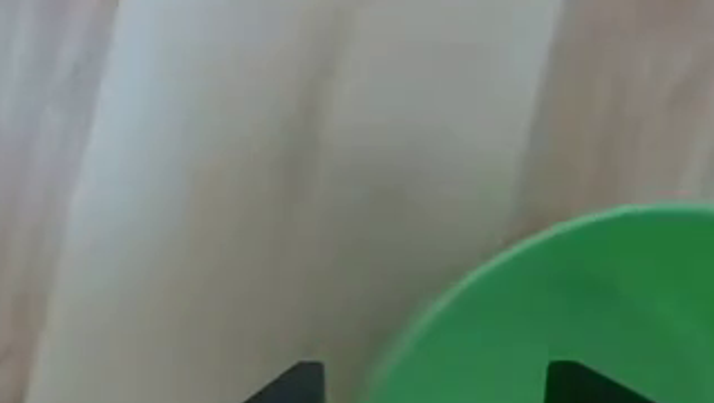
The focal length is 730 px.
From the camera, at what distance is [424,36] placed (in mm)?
155

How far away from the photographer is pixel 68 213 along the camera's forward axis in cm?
14.4

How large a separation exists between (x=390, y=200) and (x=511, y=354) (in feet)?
0.141

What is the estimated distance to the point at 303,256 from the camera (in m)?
0.152

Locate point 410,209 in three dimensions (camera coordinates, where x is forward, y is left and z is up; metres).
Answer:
(0.156, -0.012, -0.002)

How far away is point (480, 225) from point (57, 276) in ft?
0.290

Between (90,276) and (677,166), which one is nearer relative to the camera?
(90,276)

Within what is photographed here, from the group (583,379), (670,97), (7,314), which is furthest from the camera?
(670,97)

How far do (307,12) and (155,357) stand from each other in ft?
0.252

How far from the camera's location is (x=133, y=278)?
0.147 metres

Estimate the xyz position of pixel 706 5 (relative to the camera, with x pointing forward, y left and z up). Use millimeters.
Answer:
(166, -79, 44)

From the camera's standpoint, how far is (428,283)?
157 millimetres

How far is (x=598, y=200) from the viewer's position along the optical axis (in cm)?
16.4

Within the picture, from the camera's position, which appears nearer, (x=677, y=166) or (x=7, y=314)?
(x=7, y=314)

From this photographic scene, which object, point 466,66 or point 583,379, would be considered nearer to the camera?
point 583,379

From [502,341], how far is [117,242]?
83 mm

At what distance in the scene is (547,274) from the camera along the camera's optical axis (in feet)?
0.505

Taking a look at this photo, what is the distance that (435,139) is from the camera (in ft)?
0.513

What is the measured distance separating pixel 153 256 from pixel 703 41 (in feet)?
0.428

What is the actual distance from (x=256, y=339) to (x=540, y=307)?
61 millimetres

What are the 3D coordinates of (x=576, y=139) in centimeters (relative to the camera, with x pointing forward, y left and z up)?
(16.2, -4.9, 1.3)

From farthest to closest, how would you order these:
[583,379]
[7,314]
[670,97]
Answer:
[670,97] > [7,314] > [583,379]

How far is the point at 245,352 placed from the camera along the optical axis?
15.1 centimetres
